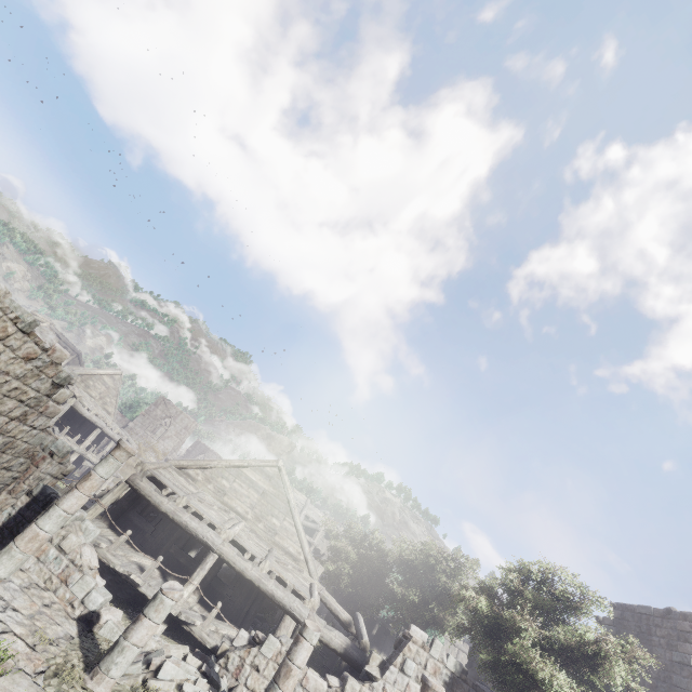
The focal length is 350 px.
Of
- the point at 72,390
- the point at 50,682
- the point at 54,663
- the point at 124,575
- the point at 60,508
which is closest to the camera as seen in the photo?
the point at 50,682

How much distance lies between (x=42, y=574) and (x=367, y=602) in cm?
2223

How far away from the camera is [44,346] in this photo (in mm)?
8375

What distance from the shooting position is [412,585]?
76.3ft

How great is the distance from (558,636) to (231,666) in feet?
35.9

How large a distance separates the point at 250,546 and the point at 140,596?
449 cm

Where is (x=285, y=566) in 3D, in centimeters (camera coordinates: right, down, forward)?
(-254, 933, 1467)

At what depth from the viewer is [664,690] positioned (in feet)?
47.7

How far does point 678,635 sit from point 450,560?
10883 millimetres

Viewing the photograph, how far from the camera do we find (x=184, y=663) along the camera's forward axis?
29.9 feet

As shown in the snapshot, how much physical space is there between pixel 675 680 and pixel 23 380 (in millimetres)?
25934

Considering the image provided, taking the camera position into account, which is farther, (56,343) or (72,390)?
(72,390)

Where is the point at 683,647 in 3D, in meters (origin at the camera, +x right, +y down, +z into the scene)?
(14.46, 12.88, 14.80)

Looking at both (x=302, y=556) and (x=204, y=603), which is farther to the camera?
(x=302, y=556)

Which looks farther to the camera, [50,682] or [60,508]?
[60,508]

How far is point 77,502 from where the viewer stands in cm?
884

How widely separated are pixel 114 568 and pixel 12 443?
5721mm

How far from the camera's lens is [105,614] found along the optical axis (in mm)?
9969

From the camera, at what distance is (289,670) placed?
26.6 feet

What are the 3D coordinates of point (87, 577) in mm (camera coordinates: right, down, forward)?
(-7584, 6792, 10133)

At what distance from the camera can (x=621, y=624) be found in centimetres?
1759

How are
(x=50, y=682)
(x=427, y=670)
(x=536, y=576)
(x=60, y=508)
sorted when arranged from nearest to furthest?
(x=50, y=682), (x=60, y=508), (x=427, y=670), (x=536, y=576)

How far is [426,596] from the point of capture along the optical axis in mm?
22953
